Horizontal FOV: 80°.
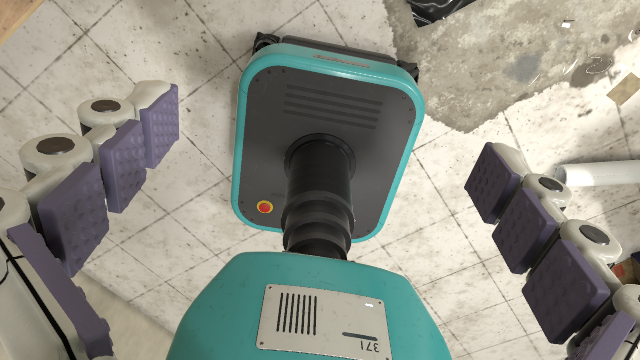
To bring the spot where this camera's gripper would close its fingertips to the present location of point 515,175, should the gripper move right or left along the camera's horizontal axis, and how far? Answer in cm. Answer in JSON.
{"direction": "right", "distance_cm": 6.1}

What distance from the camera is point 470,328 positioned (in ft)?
6.03

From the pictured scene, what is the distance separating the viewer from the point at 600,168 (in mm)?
1252

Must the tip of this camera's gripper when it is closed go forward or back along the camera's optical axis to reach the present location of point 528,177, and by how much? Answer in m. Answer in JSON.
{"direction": "back", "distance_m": 0.021}

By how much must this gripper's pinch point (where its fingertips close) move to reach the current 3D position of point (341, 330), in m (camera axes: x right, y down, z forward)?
(0.024, 0.217, 0.364)

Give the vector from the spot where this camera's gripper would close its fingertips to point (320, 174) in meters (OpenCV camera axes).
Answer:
(-0.003, 0.004, 0.717)

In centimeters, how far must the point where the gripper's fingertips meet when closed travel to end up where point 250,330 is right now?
41.7

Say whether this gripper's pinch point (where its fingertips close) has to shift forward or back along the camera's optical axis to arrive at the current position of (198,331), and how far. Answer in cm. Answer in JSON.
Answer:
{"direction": "forward", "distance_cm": 35.3}

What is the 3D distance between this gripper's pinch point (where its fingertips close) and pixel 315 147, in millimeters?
823

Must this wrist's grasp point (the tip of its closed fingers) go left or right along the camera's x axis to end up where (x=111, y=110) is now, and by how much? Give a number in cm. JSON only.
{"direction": "left", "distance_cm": 6.5}

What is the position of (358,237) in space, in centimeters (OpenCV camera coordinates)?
(12.0, 17.9, 119.5)

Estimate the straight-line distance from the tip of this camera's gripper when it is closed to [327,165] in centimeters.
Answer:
75.4

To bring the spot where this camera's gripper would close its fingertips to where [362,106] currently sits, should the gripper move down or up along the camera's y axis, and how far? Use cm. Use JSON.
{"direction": "up", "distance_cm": 16.6}

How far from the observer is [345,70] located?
903mm

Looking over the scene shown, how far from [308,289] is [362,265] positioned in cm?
11.0

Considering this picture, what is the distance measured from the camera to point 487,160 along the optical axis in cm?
14.3

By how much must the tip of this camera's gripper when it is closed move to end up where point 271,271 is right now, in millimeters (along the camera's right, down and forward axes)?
(-78, 155, 431)

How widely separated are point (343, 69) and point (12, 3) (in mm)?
730

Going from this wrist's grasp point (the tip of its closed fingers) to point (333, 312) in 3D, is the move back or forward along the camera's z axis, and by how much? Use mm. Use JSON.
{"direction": "forward", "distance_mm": 385}
